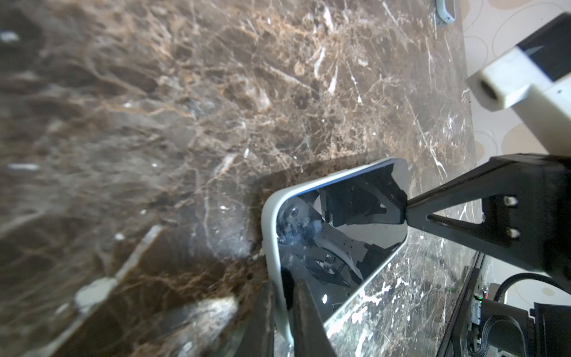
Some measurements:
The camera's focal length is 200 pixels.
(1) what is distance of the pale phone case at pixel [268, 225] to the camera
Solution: Roughly 9.1 cm.
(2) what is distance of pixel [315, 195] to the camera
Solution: Roughly 10.6 cm.
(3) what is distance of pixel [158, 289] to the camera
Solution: Roughly 7.1 cm.
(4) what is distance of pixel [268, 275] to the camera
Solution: Roughly 10.0 cm.
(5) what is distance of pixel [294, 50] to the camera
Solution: Roughly 11.9 cm.
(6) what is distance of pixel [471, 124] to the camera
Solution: Roughly 45.5 cm.
